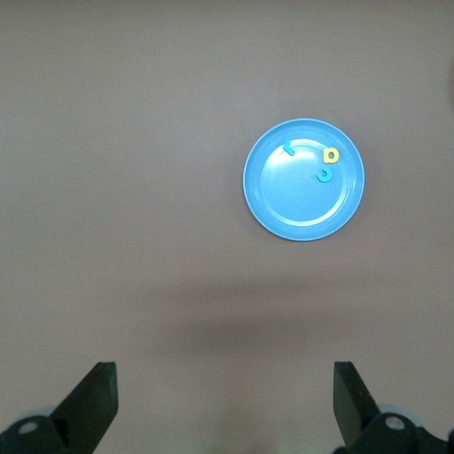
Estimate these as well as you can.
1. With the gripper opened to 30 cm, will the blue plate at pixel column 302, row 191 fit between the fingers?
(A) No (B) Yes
B
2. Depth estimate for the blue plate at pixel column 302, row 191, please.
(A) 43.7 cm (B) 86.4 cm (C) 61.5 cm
C
